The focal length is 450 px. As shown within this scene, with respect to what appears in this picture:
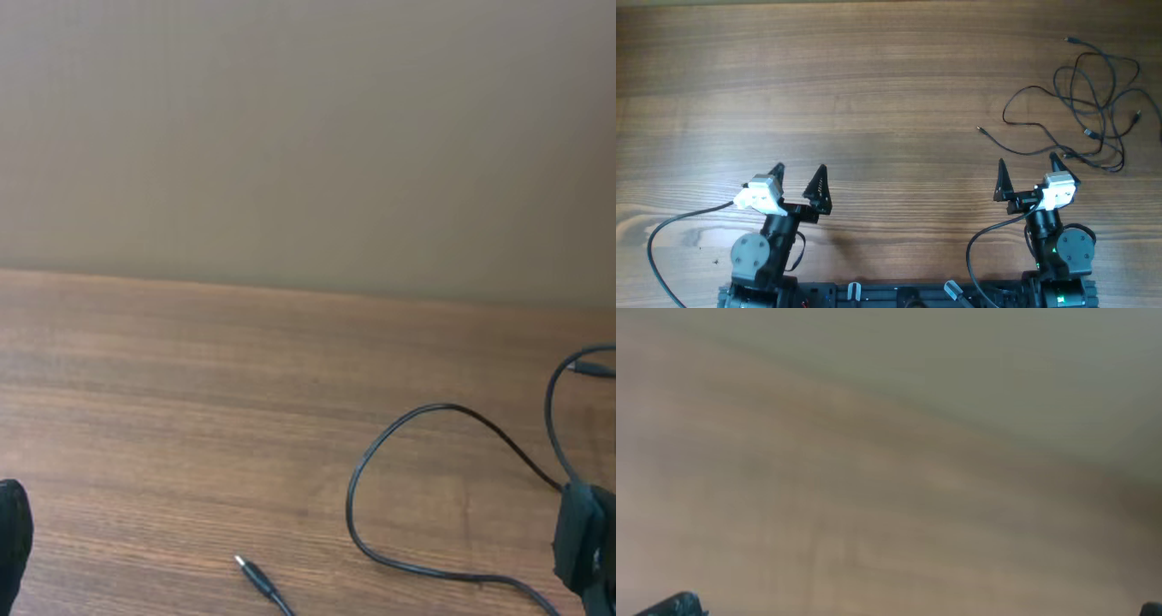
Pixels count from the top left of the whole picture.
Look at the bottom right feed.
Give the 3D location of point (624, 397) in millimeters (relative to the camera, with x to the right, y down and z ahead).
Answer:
(-250, -61, 447)

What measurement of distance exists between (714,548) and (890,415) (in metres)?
0.347

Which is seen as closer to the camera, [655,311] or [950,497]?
[950,497]

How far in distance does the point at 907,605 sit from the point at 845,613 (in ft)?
0.180

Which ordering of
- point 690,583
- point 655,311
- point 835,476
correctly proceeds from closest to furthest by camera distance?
point 690,583
point 835,476
point 655,311

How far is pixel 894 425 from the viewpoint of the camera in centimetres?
61.4

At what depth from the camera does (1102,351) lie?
0.654 metres

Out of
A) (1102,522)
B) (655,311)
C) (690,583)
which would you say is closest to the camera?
(690,583)

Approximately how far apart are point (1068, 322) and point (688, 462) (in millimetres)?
520

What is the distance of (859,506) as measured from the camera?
44.4 centimetres

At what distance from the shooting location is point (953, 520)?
0.483 meters

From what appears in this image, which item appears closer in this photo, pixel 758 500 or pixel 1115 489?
pixel 758 500

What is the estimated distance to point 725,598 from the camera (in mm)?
311

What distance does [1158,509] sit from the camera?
0.738 m

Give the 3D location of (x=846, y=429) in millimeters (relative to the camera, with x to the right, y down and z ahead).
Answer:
(-50, -40, 557)

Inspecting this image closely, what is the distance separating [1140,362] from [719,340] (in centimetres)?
61.5

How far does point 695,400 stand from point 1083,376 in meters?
0.543

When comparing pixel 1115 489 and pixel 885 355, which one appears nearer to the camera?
pixel 885 355

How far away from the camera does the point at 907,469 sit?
0.534m

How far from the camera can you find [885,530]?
1.406 feet

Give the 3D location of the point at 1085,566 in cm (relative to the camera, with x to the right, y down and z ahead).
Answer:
(22.9, 12.2, 50.5)

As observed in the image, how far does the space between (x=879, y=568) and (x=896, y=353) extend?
33.9 centimetres

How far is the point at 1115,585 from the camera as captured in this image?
0.496 metres
